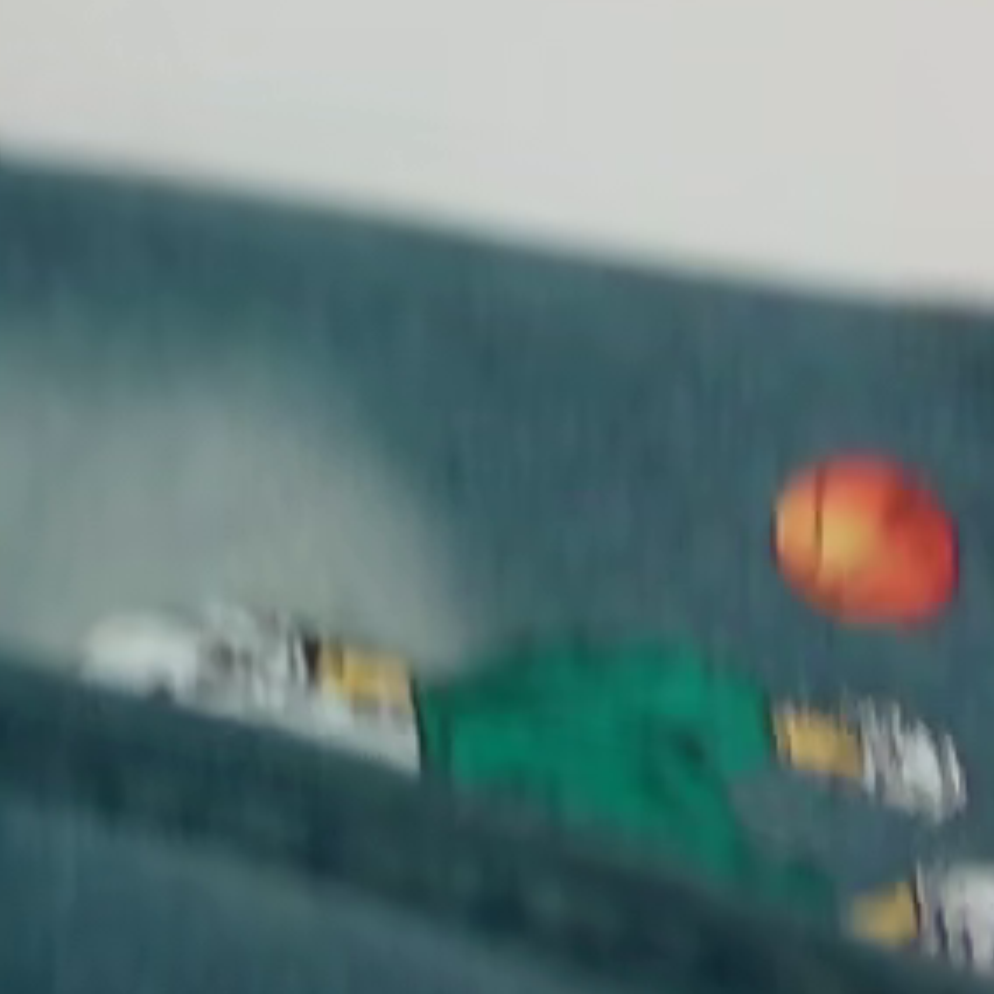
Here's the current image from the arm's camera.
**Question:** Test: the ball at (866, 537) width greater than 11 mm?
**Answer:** yep

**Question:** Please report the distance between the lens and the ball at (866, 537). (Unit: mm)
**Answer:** 326 mm

